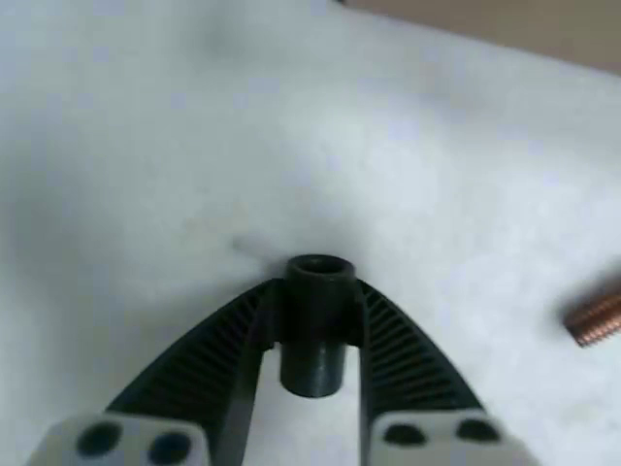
Query: What's the distance to the black sleeve seen at 315,340 from the camera position?
Result: ~116 millimeters
Query: Depth of the spot at pixel 354,425 from the viewer?
Result: ~135 millimeters
Query: Tell me the distance between the black sleeve seen at 315,340 and the spot at pixel 354,425.
Result: ~38 millimeters
Query: Using depth, how far is the spot at pixel 311,168 from the spot at pixel 533,142?
Result: ~54 millimeters
Query: How far away does the spot at pixel 271,167 sit from the point where this was shot?
Result: ~113 millimeters
Query: Distance of the spot at pixel 311,168 from the lens?
Result: ~112 millimeters
Query: Does the gap between the lens and the spot at pixel 533,142 exceed 80 millimeters?
Result: yes
